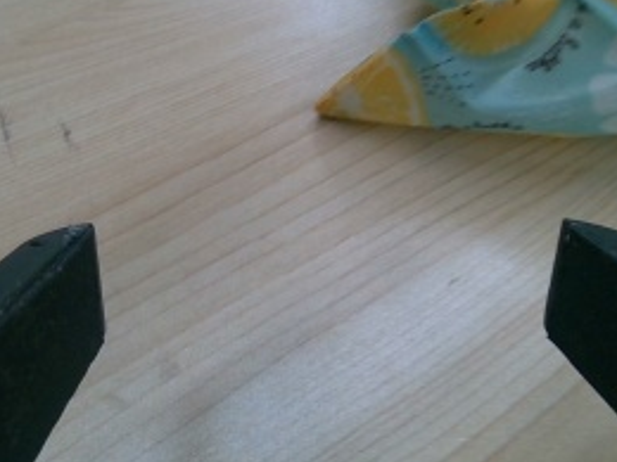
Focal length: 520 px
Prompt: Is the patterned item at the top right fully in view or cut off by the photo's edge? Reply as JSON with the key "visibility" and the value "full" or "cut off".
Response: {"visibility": "cut off"}

Prompt: Pixel 452,325 and the cloth near 383,98: which one is nearer to the camera?
Response: pixel 452,325

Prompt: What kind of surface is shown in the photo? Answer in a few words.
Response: A light wood-grain surface

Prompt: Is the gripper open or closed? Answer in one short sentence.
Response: The gripper is open.

